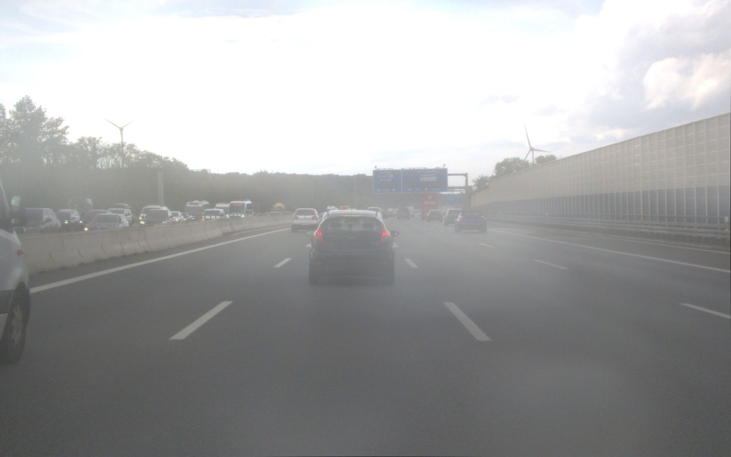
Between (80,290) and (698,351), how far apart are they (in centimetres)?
1222

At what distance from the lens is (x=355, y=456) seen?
784 cm

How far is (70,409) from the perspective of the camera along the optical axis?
974 centimetres

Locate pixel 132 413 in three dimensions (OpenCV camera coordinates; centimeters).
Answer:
(-168, 137, 950)

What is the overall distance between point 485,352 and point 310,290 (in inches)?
394

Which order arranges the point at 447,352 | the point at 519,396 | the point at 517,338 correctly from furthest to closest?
the point at 517,338, the point at 447,352, the point at 519,396

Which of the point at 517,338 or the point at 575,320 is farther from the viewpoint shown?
the point at 575,320

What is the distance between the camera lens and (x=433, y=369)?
39.9 feet

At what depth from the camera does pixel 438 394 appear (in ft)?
34.6

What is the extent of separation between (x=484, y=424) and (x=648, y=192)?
221 feet

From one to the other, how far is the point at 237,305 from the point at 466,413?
10.2 m

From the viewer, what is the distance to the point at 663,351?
45.0ft

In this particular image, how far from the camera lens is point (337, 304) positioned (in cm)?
1958

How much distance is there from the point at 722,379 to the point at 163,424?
5.22m

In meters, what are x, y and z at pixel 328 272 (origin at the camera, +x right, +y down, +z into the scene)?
(-0.62, 0.86, 23.47)

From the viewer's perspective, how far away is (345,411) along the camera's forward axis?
32.1 ft

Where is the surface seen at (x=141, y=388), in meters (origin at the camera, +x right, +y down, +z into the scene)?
(-1.82, 1.35, 10.72)

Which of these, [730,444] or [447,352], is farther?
[447,352]

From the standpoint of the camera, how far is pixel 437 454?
799 centimetres

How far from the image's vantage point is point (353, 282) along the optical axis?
25.3 m

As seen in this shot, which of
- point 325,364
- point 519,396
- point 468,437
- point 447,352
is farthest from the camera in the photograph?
point 447,352

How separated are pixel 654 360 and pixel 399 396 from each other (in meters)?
3.65

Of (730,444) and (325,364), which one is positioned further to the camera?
(325,364)
